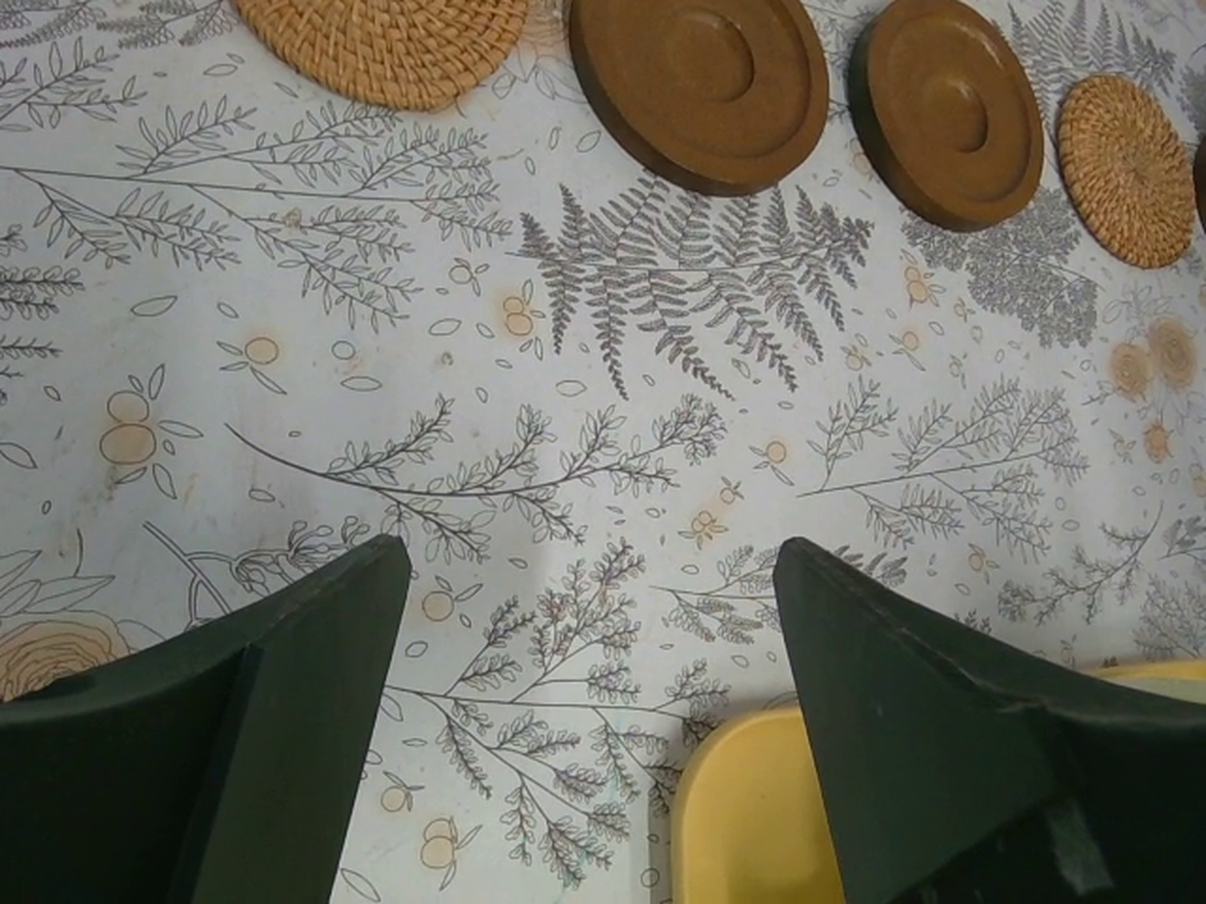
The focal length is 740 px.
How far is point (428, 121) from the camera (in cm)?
23.9
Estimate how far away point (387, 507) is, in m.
0.216
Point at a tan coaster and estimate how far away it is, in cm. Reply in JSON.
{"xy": [1124, 161], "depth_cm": 38.0}
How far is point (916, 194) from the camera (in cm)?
31.2
